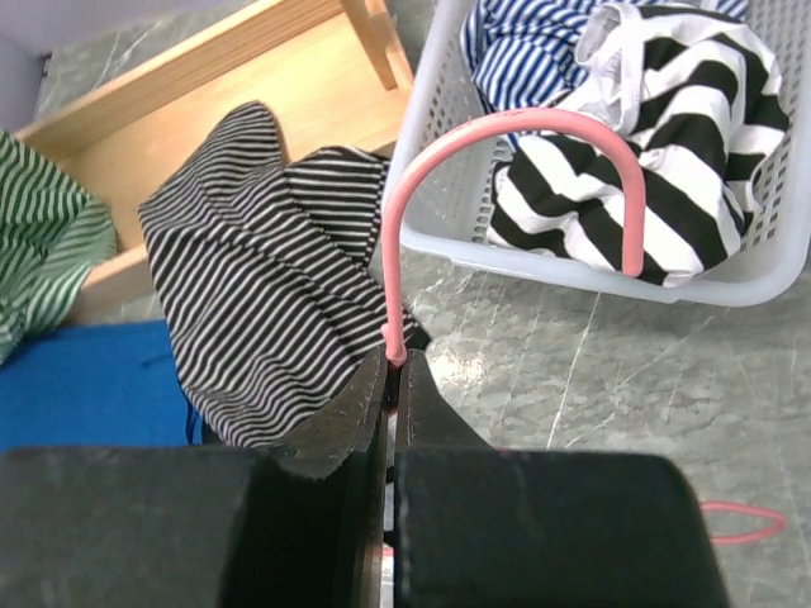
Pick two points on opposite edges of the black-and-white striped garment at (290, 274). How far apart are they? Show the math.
True span ≈ 20.1 cm
Opposite edges: (152, 273), (370, 276)
Span in the image = √((370 - 152)² + (276 - 273)²) = 218 px
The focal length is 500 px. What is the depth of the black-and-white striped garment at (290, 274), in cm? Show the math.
Distance = focal length × true span / span in the image = 500 × 20.1 / 218 = 46.1 cm
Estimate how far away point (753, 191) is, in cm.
32.5
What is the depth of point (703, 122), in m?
0.272
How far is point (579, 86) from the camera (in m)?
0.369
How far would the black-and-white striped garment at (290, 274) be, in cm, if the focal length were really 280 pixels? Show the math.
Distance = focal length × true span / span in the image = 280 × 20.1 / 218 = 25.8 cm
